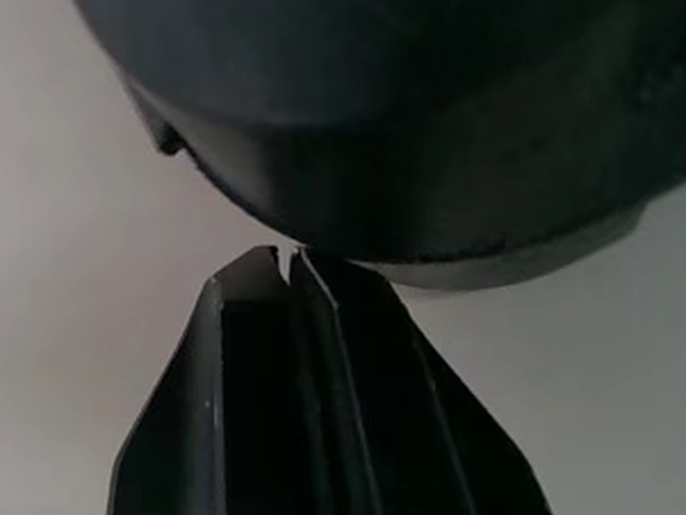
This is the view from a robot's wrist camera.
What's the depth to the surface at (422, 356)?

That's 77 millimeters.

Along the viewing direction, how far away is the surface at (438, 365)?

76 millimeters from the camera.

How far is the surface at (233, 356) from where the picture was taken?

Looks like 73 millimeters.

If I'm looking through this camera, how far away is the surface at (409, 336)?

It's roughly 78 millimeters from the lens.

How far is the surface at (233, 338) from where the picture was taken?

Roughly 75 millimeters from the viewpoint.

